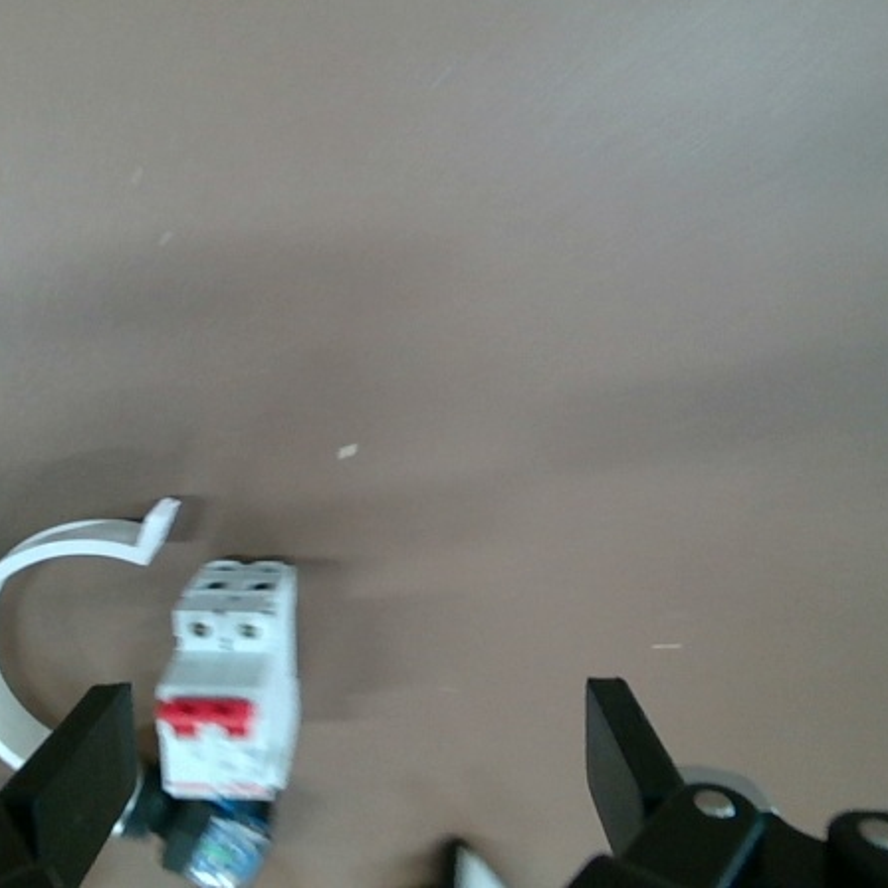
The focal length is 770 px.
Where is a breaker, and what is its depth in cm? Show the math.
Position in the image: (228, 694)
Edge pixels: (226, 559), (226, 797)
Size in pixels = 797 - 559 = 238 px
Physical size ≈ 8.6 cm
Distance from the camera = focal length * physical size / size in pixels = 770 * 8.6 / 238 = 27.8 cm
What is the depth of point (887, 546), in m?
0.309
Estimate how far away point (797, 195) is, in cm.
27.2
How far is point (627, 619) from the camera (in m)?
0.319
